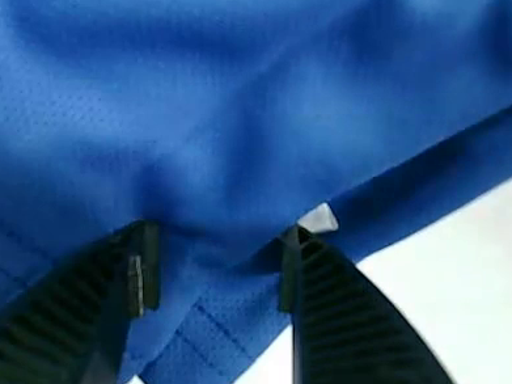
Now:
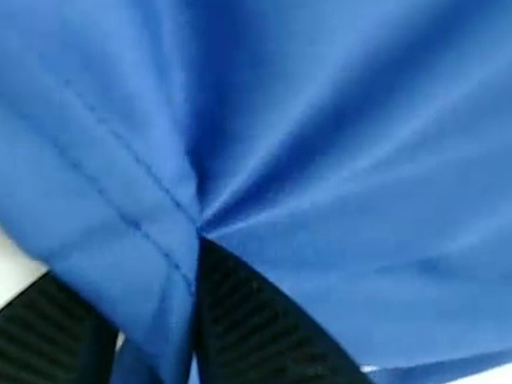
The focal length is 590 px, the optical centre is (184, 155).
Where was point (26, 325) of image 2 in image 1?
on the gripper
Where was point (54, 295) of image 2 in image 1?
on the gripper
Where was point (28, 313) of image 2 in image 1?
on the gripper
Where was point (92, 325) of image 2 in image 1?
on the gripper
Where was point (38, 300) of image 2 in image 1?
on the gripper
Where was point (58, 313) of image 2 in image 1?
on the gripper
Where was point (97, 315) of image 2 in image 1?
on the gripper
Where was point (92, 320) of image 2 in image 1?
on the gripper
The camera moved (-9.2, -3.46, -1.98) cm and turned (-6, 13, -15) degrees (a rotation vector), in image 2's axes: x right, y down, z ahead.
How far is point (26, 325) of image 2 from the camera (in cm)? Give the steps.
In image 1: it moves with the camera, so can't triangulate
Estimated depth ≈ 9.5 cm
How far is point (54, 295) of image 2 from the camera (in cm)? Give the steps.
In image 1: it moves with the camera, so can't triangulate
Estimated depth ≈ 10.4 cm
